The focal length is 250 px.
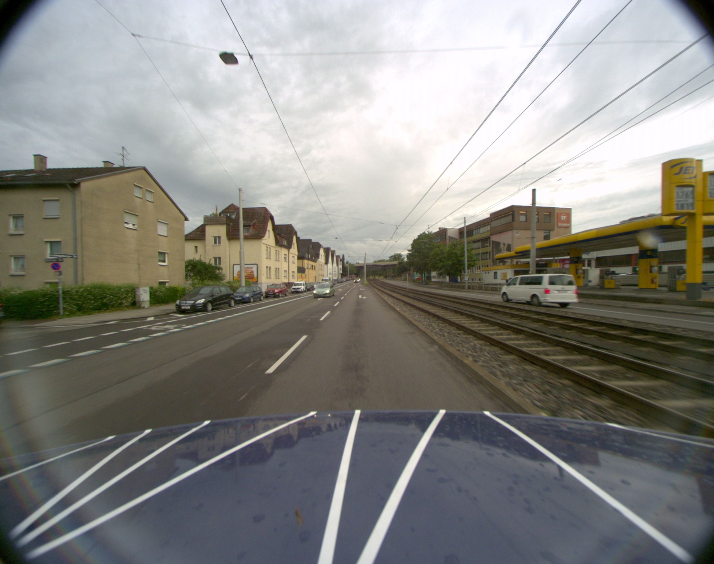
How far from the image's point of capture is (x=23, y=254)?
54.7ft

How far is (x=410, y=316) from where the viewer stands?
37.6ft

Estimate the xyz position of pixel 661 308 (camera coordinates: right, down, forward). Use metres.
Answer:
(17.29, 1.34, 14.31)

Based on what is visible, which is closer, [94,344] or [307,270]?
[94,344]

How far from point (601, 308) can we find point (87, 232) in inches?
1304

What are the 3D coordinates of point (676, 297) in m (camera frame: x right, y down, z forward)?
(21.49, 0.83, 16.96)

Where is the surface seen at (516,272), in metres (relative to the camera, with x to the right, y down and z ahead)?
(25.45, -2.04, 40.47)

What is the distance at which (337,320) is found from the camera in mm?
10931

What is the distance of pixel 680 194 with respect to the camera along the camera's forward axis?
1408 centimetres

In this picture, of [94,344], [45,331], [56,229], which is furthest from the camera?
[56,229]

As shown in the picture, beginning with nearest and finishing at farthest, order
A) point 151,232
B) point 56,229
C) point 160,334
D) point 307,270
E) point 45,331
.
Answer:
point 160,334 → point 45,331 → point 56,229 → point 151,232 → point 307,270

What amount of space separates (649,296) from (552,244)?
1031cm

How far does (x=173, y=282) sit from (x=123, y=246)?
5.53 metres

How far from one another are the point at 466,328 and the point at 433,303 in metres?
9.11

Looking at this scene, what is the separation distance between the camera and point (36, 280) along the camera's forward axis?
54.6ft

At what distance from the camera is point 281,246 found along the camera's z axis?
4595 centimetres

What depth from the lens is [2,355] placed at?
22.2 feet

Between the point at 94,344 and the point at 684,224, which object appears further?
the point at 684,224

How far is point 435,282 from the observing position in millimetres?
68494

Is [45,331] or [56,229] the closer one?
[45,331]

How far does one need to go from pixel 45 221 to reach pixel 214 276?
12533mm

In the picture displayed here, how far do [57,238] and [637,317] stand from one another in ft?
110

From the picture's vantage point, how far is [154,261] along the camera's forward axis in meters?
21.8
